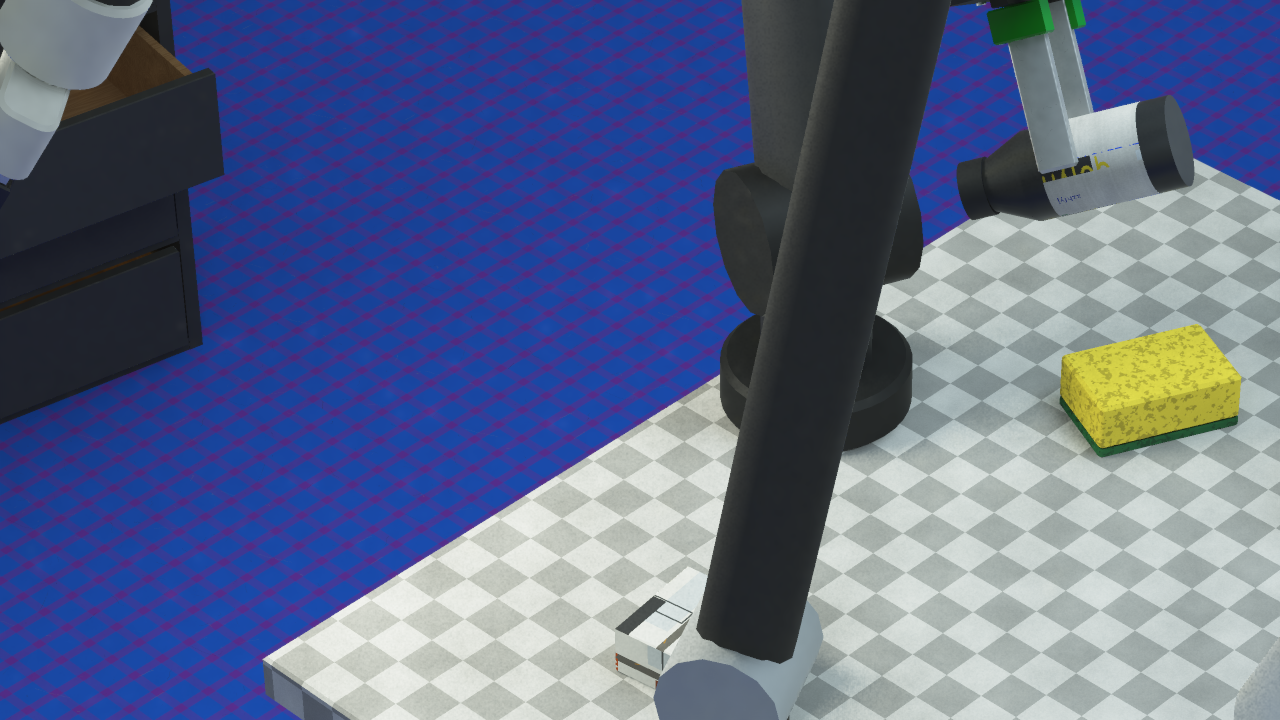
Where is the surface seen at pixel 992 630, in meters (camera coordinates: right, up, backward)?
(0.198, -0.152, -2.417)

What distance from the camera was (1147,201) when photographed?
2.756 m

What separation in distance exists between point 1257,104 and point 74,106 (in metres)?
1.232

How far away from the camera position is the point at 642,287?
13.583 ft

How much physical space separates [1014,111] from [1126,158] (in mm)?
2265

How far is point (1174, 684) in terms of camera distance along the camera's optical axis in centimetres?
237.8

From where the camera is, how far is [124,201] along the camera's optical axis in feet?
12.402

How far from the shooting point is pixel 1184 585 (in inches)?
96.31

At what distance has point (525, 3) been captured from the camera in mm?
4559

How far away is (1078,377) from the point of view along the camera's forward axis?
8.356 ft

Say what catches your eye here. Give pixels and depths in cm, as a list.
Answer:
- sponge [1149, 390]: 253.4 cm

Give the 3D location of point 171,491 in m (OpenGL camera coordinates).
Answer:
(-0.424, -0.119, -3.897)

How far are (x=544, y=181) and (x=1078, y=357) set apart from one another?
69.79 inches

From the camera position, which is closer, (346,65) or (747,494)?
(747,494)

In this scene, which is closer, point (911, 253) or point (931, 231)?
point (911, 253)

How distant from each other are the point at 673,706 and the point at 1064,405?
0.457 meters

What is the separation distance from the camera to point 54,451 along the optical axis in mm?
3948

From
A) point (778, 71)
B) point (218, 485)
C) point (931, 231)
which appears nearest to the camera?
point (778, 71)
